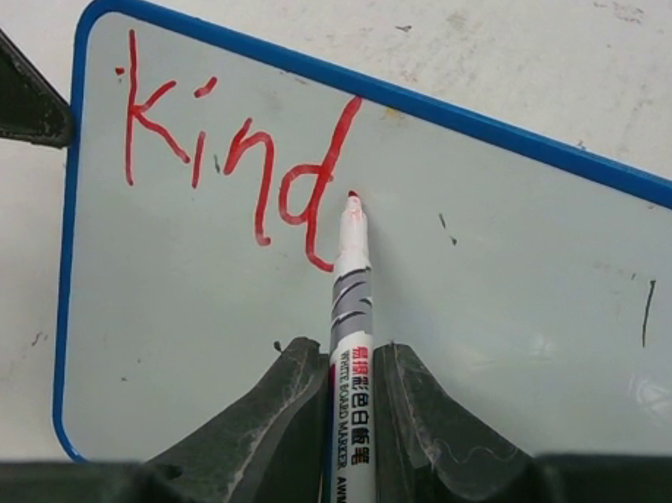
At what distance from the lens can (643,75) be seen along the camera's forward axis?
1.368ft

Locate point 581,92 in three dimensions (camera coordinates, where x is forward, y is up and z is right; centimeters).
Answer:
(41.5, 10.4, 16.2)

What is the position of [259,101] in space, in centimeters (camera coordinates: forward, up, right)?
(20.7, 4.8, -2.4)

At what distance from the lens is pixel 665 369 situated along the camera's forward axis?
0.532 feet

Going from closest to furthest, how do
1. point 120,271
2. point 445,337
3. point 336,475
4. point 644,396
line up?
point 336,475 → point 644,396 → point 445,337 → point 120,271

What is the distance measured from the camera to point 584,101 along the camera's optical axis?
1.347 ft

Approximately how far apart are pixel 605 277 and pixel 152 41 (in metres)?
0.166

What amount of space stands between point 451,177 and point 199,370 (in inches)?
5.05

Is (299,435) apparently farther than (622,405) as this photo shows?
No

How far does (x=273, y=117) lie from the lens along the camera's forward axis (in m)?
0.206

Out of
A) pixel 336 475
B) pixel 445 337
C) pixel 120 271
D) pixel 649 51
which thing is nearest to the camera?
pixel 336 475

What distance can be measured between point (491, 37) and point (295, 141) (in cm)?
29.8

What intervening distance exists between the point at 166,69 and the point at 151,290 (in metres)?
0.084

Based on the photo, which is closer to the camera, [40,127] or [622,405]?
[622,405]

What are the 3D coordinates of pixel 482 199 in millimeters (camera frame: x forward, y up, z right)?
(177, 14, 41)

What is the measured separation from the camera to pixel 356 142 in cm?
19.3

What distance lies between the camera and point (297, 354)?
5.01 inches

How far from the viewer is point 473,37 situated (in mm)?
451

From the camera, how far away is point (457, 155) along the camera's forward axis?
17.8 centimetres

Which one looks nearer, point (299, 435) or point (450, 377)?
point (299, 435)

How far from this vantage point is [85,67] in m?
0.242

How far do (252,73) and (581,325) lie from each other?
127 mm

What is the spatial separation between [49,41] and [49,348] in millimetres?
262
